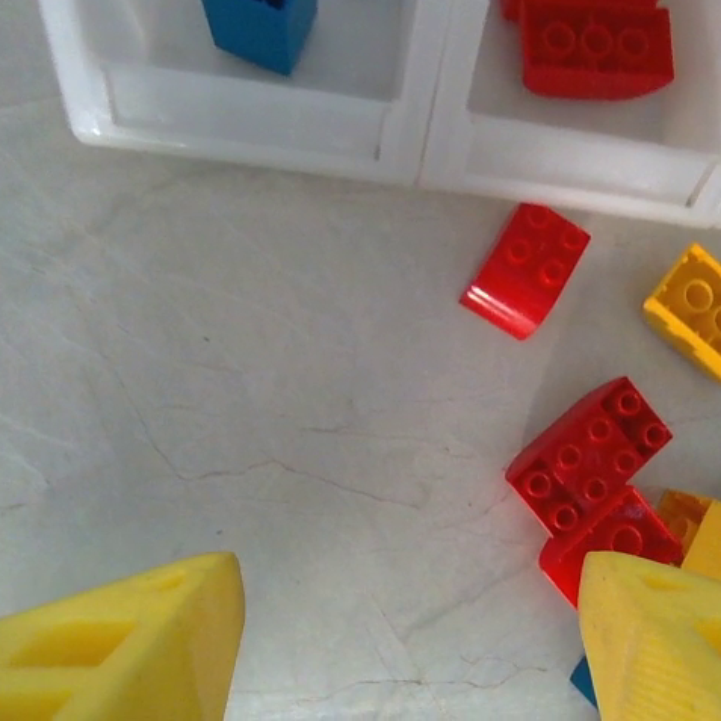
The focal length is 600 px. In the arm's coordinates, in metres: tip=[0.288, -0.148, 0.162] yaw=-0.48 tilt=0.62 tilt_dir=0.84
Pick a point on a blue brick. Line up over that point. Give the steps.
Blue brick: at (260, 23)
Going straight down, the gripper lands at: (346, 500)
Error right in the picture ~ -0.034 m
Error up in the picture ~ 0.169 m
Picture right, in the arm's axes = (cos(yaw), sin(yaw)) = (cos(-0.48), sin(-0.48)) = (0.887, -0.462)
Picture up, in the arm's axes = (-sin(yaw), cos(yaw)) = (0.462, 0.887)
Move = error right * picture right + error up * picture up = -0.034 * (0.887, -0.462) + 0.169 * (0.462, 0.887) = (0.048, 0.166) m
Target = tip + move = (0.288, -0.148) + (0.048, 0.166) = (0.336, 0.018) m
Distance to move = sqrt(0.048**2 + 0.166**2) = 0.173 m
Lined up already (within 0.02 m)? 0.173 >= 0.02, so no
